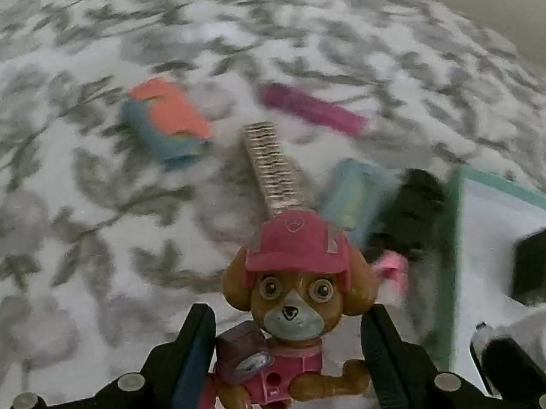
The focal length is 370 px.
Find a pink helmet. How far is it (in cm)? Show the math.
Location: (298, 241)
Endpoints: (247, 248), (348, 251)
Size in pixels = √((348 − 247)² + (251 − 248)²) = 101 px
True size ≈ 2.9 cm
Distance = focal length × true size ÷ size in pixels = 370 × 2.9 ÷ 101 = 10.6 cm
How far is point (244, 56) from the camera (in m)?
0.288
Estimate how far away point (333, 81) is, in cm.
29.2
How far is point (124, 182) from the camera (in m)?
0.226
